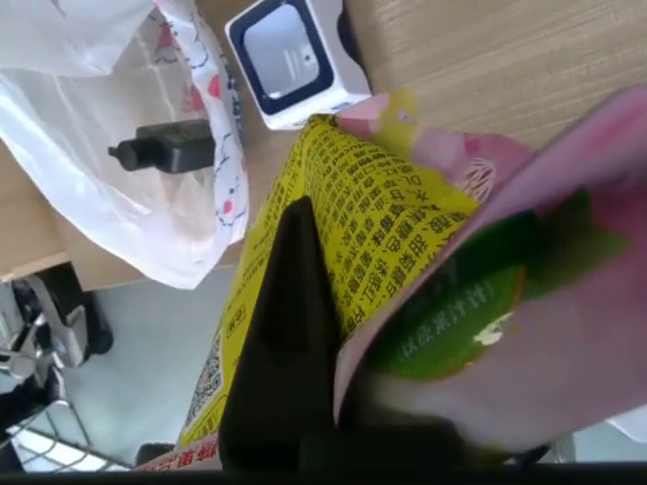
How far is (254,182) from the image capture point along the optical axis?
51.9 cm

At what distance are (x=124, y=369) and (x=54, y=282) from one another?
0.582 meters

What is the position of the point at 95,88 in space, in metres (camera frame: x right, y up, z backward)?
(-0.279, 0.189, -0.517)

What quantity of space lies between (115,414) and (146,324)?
802 mm

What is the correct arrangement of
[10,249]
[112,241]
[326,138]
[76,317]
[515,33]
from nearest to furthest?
[326,138] → [515,33] → [112,241] → [10,249] → [76,317]

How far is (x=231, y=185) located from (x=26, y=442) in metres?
3.589

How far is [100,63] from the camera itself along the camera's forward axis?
494 mm

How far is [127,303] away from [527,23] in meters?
2.077

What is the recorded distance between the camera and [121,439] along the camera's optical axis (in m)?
2.468

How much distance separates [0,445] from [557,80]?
10.519 feet

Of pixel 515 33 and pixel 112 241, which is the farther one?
pixel 112 241

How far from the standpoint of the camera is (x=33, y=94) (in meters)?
0.427

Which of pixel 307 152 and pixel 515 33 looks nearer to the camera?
pixel 307 152

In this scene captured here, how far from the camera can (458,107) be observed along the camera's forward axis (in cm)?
38.5

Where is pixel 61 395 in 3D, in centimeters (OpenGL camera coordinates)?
(-166.5, -97.4, -267.4)

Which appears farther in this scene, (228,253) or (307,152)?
(228,253)

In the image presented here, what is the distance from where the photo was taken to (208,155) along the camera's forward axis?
48.5 centimetres

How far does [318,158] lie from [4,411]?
3058 mm

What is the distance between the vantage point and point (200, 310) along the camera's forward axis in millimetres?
1779

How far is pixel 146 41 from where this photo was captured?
0.531m

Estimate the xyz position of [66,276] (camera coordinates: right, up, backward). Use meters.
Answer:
(-1.240, -0.166, -2.038)

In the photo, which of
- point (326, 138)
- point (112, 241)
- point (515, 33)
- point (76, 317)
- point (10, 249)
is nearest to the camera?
point (326, 138)

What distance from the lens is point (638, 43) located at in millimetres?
319
